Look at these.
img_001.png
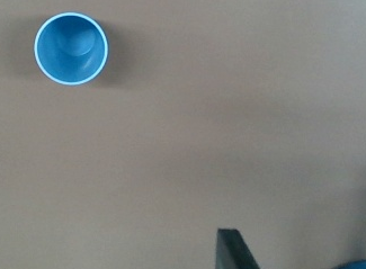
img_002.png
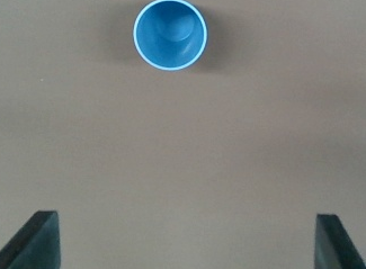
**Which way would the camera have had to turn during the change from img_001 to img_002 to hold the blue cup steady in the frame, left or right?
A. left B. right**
B

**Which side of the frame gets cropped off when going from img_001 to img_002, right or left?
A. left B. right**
B

